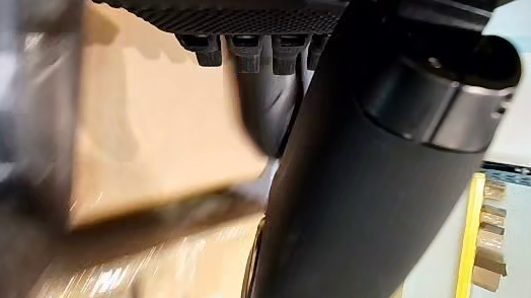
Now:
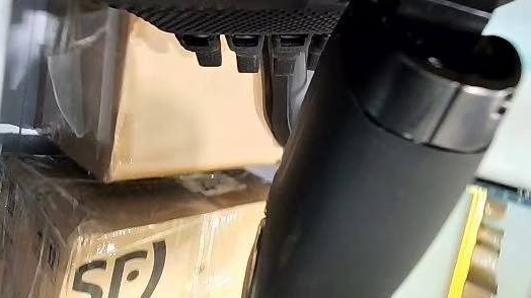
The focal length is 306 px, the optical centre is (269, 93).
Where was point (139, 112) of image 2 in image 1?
[104, 140]
